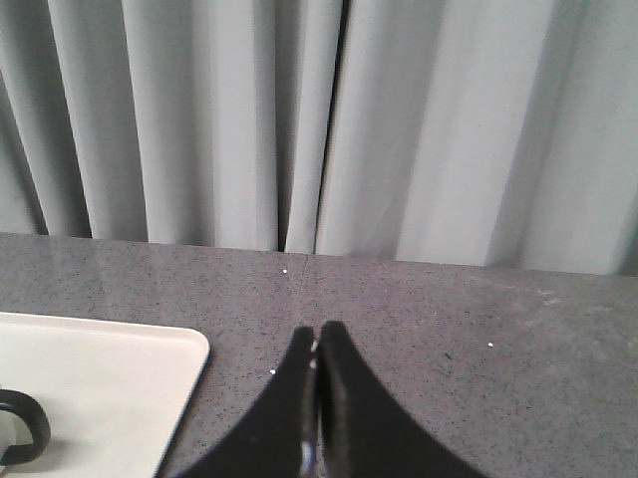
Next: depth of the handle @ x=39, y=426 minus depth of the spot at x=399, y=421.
Something like 287 millimeters.
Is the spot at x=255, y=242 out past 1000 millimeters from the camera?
No.
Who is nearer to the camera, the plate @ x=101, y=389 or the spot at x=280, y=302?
The plate @ x=101, y=389 sits closer.
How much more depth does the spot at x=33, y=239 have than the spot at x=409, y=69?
The spot at x=33, y=239 is 98 millimeters farther back.
